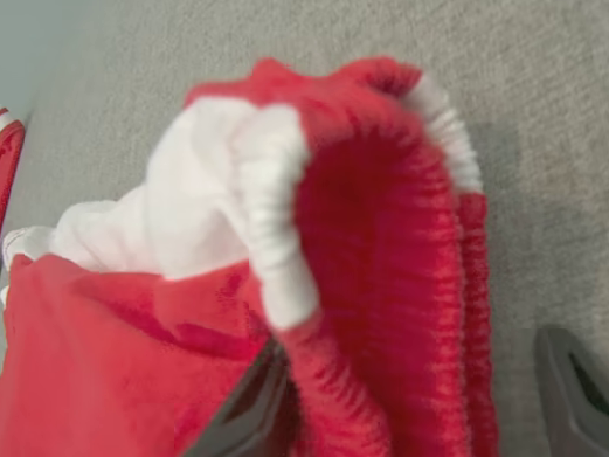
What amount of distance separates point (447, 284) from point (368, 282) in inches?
0.51

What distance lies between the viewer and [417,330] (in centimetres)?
9.3

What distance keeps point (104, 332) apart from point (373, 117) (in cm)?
9.7

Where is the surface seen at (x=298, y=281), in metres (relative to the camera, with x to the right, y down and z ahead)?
(-0.001, 0.008, 0.087)

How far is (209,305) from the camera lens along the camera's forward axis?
13.1cm

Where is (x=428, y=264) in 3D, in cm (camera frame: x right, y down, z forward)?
(2.0, 0.6, 9.3)

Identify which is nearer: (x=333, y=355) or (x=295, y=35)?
(x=333, y=355)

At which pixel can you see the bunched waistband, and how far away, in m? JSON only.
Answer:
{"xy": [353, 404], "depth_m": 0.089}

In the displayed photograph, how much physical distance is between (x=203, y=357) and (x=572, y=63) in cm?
9.7

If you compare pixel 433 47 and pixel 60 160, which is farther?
pixel 60 160

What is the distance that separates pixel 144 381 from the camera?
0.458 feet

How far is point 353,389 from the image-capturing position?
0.294 feet

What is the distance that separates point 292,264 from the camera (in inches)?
3.40

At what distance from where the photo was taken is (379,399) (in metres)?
0.093

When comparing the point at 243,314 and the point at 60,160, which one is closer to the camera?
the point at 243,314

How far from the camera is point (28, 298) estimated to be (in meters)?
0.194

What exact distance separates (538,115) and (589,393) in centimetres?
4.9

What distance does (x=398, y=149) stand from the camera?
90mm
